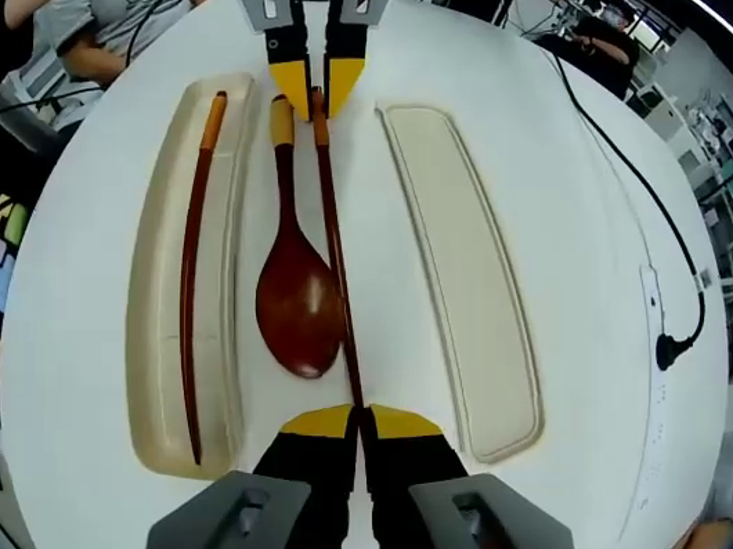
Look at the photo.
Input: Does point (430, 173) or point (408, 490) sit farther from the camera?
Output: point (430, 173)
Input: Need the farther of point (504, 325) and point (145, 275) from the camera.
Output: point (504, 325)
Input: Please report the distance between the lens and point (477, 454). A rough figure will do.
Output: 12 centimeters
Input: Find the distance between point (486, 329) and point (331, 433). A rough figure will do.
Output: 10 centimeters
